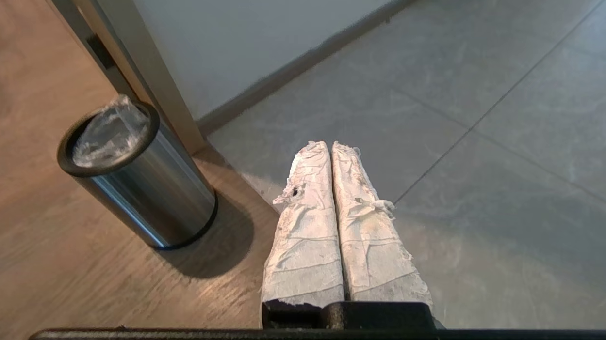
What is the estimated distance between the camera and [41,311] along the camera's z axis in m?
0.762

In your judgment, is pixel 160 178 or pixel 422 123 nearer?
pixel 160 178

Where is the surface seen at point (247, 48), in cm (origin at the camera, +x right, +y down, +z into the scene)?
(-17.5, -38.4, 99.1)

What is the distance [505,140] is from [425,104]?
265 millimetres

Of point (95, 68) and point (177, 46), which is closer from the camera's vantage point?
point (177, 46)

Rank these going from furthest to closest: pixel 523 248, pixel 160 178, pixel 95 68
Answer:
1. pixel 95 68
2. pixel 523 248
3. pixel 160 178

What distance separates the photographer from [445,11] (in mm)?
1412

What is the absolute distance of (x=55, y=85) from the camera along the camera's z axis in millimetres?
1348

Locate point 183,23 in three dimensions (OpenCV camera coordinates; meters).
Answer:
(-0.309, -0.377, 0.805)

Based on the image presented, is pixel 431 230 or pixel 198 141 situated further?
pixel 198 141

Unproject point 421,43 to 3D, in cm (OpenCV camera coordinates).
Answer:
(48.5, -51.8, 127.9)

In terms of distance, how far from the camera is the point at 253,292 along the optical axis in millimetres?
743

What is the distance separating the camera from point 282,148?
3.284 ft

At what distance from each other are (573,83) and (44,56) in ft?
7.341

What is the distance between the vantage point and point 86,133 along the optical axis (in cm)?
61.9

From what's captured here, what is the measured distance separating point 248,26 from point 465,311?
948mm

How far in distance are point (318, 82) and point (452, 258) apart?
0.760 m

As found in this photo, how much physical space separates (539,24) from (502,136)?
710mm

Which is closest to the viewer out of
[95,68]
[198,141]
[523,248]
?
[523,248]

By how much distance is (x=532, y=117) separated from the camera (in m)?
0.995

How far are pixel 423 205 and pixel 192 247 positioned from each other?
2.047 feet

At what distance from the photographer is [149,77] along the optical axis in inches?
30.58

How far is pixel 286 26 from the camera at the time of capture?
1049 mm
